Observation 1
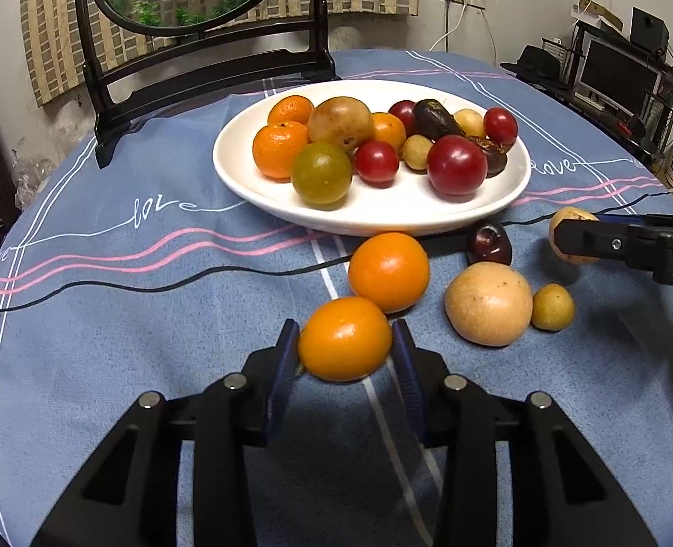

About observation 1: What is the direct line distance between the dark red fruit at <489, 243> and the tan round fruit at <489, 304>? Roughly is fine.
45 millimeters
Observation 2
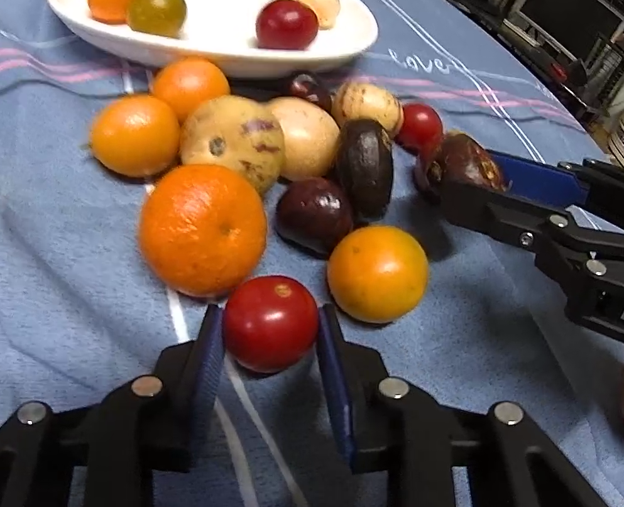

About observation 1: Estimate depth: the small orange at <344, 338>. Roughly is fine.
109 millimeters
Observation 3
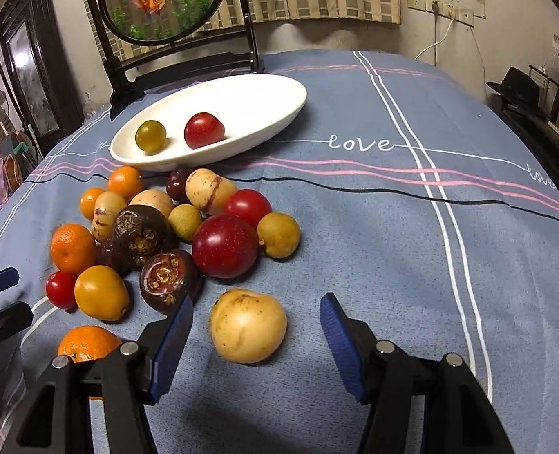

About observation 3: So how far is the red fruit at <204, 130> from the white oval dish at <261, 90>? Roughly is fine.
164 millimeters
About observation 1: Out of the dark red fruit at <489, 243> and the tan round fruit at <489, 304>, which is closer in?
the tan round fruit
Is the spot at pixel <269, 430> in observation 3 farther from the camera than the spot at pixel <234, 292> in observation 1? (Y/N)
N
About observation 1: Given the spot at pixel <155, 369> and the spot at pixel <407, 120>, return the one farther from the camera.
the spot at pixel <407, 120>
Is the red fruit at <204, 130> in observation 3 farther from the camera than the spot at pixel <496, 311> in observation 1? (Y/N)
Y
